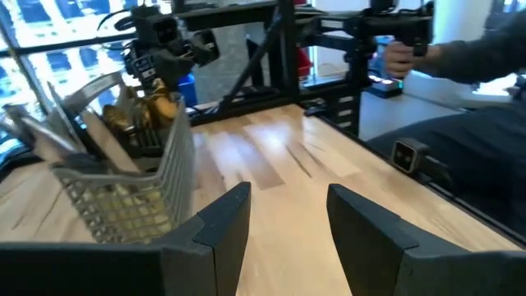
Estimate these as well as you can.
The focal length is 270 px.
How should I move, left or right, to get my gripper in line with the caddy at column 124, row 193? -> left
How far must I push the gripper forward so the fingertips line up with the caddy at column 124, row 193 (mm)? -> 137 mm
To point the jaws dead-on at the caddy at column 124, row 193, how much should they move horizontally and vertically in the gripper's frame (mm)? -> 152 mm to the left; 76 mm down
